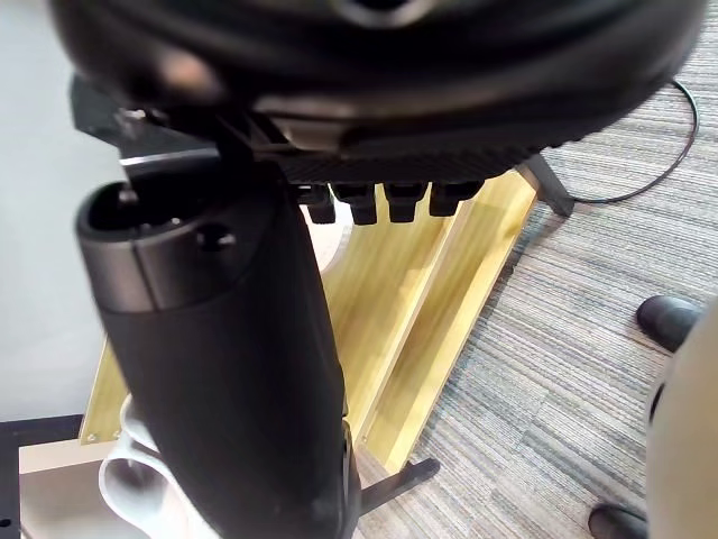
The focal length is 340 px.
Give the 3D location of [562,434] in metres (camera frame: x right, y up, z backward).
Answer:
(0.300, -0.247, -0.518)

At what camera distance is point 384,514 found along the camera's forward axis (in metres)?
0.695

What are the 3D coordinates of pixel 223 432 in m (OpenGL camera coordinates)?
(-0.021, -0.023, -0.050)

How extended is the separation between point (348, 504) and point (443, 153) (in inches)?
3.15

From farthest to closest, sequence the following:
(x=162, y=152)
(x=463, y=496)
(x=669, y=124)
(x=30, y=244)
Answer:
(x=463, y=496) → (x=669, y=124) → (x=30, y=244) → (x=162, y=152)

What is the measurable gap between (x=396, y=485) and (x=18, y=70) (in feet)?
2.239

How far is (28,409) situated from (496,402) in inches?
25.46

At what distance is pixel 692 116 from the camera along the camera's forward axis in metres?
0.468

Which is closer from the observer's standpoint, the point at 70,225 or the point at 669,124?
the point at 70,225

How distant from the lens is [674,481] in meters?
0.153

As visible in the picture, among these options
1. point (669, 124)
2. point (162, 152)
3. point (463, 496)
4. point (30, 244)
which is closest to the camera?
point (162, 152)

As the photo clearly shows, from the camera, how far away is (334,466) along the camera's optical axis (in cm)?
6.5

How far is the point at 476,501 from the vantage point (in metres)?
0.584

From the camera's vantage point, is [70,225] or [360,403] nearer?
[70,225]

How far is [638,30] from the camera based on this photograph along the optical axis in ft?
0.122

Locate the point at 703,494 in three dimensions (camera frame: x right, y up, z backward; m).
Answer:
(0.141, -0.093, -0.135)

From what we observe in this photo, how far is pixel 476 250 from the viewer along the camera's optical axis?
1.755 ft

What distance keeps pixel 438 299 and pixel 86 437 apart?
0.508m

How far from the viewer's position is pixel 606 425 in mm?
486

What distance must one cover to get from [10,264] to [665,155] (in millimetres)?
806

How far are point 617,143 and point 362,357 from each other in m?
0.510

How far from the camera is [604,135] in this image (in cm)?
53.5

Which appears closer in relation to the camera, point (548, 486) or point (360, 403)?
point (360, 403)
